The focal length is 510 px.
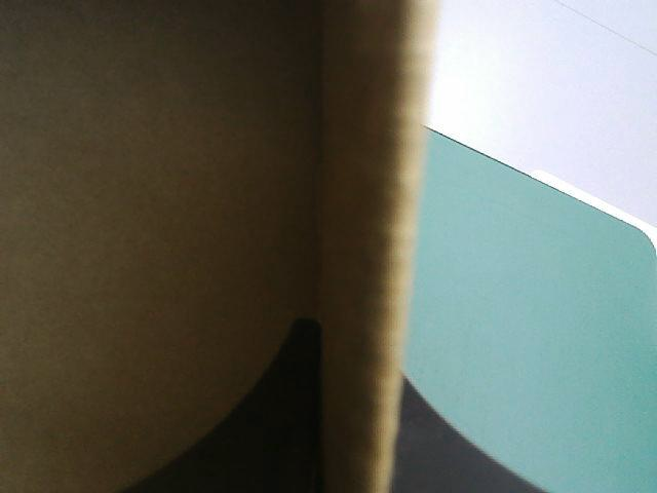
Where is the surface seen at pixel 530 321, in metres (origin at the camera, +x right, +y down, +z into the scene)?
(0.199, 0.097, 0.500)

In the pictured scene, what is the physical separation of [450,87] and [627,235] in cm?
55.6

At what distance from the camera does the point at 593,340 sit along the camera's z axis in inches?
20.42

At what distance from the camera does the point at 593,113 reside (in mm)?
1176

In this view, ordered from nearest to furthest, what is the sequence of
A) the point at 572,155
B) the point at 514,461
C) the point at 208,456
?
the point at 208,456 → the point at 514,461 → the point at 572,155

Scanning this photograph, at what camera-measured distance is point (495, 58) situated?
3.760ft

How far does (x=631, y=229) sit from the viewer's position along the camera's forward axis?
0.600 meters

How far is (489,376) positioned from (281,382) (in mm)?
419

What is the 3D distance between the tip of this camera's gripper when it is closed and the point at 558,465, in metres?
0.430

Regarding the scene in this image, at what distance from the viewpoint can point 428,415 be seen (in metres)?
0.080

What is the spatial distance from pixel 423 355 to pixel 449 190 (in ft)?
0.574

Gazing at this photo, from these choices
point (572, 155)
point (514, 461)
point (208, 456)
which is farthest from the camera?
point (572, 155)

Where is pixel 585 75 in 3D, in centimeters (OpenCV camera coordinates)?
(62.2, -35.4, 123.2)

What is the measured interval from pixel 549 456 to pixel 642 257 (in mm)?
270

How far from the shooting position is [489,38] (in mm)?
1167

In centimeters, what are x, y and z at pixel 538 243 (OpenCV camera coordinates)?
(22.4, 2.3, 54.1)

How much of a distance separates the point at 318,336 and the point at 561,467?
0.447 meters

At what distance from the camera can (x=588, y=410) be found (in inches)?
19.14

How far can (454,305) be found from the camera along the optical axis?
0.476 meters

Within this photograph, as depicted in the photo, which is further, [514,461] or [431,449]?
[514,461]

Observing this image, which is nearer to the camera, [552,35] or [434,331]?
[434,331]

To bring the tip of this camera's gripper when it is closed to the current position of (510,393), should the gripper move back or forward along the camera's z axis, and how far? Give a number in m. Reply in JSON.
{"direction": "forward", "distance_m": 0.341}

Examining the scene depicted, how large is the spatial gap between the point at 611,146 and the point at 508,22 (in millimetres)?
375

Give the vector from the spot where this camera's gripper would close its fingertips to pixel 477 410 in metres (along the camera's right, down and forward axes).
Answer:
(0.130, 0.132, 0.323)

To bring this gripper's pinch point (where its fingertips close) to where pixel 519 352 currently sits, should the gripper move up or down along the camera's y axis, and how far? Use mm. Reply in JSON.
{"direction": "down", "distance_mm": 91}

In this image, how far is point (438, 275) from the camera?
48.3 cm

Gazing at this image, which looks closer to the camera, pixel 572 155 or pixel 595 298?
pixel 595 298
